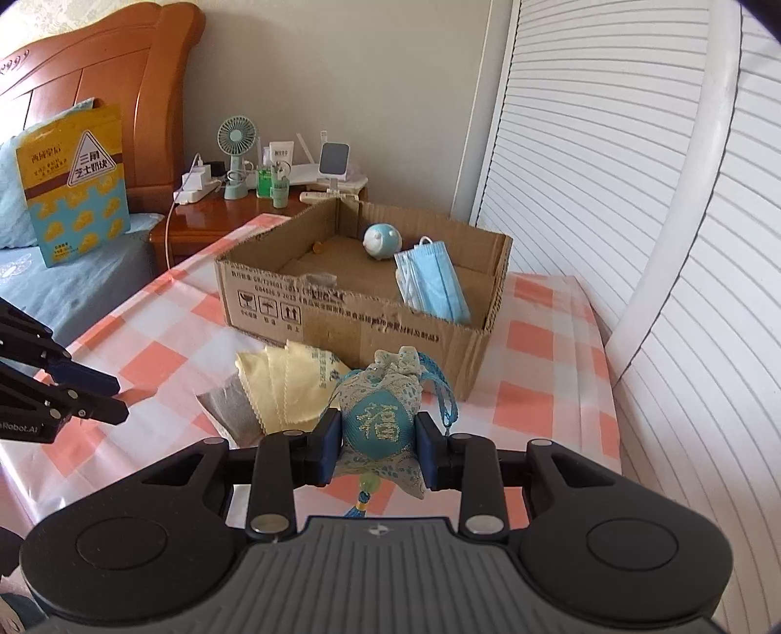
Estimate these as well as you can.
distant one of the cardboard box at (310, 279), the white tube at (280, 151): The white tube.
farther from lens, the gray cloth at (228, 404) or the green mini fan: The green mini fan.
